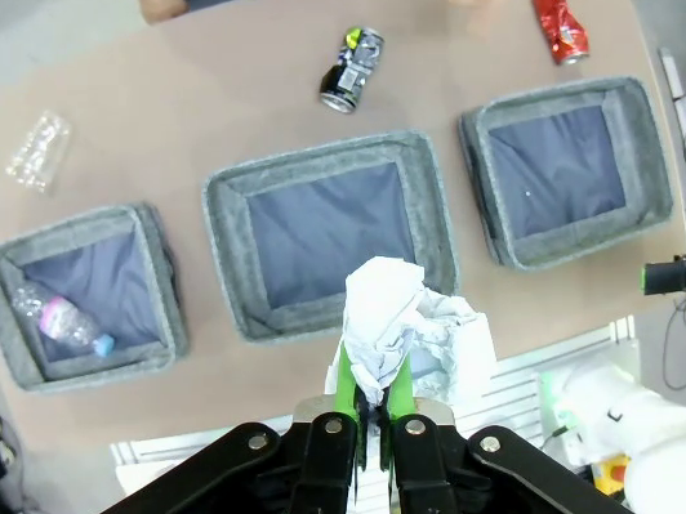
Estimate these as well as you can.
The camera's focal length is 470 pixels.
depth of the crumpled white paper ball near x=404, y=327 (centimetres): 13.9
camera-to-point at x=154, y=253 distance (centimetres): 56.2
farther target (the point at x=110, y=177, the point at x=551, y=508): point at x=110, y=177
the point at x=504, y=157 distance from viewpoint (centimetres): 62.0
